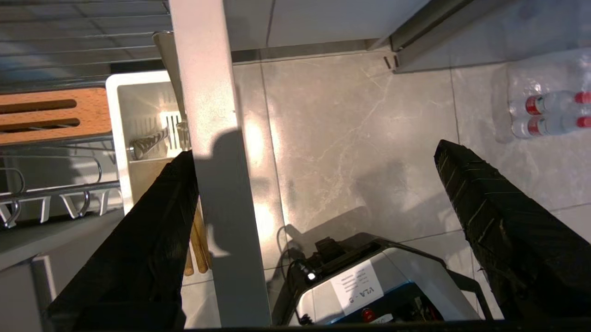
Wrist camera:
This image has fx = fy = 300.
The range from the camera to the grey floor tiles seen at x=351, y=138 is 0.880 m.
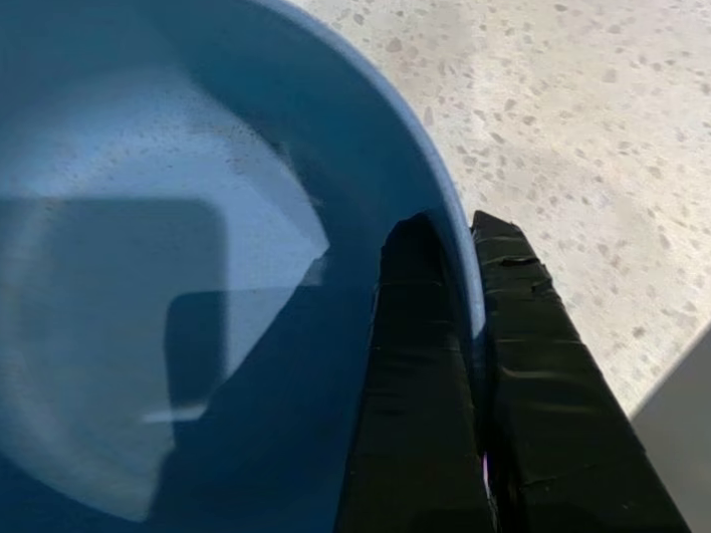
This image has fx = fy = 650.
The range from the camera to the speckled white countertop seen at x=668, y=82 is 0.214 m.
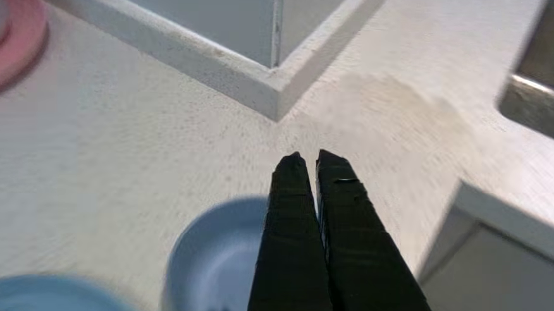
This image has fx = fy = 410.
The range from the camera to point x=280, y=89 is 0.375 m.
